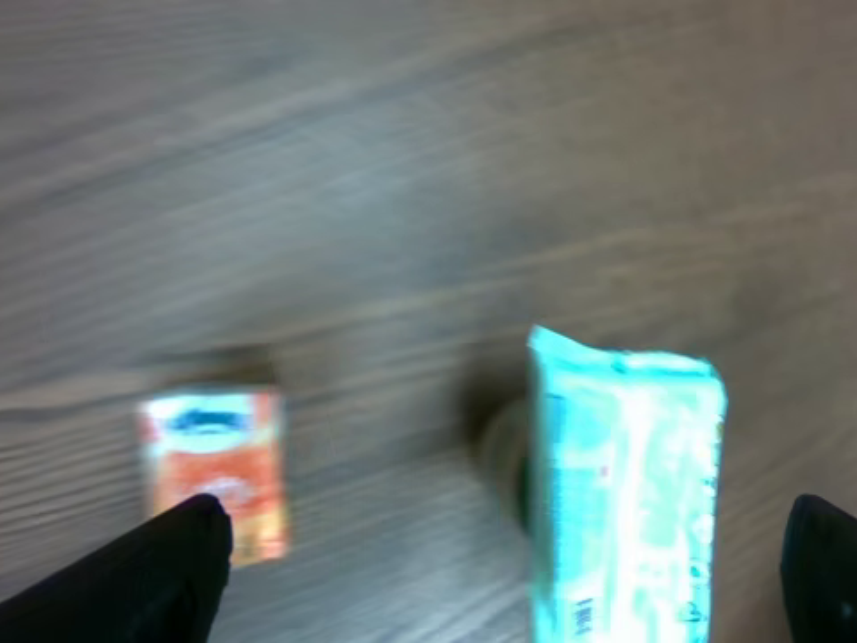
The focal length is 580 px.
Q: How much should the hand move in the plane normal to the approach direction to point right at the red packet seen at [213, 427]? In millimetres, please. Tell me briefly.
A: The gripper should go 119 mm left and 74 mm down.
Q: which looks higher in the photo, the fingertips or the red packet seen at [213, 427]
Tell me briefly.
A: In the photo, the red packet seen at [213, 427] appears higher than the fingertips.
